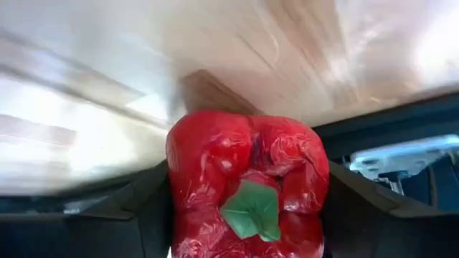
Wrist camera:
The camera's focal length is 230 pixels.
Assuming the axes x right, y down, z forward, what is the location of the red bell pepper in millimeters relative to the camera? 6, 19, 77
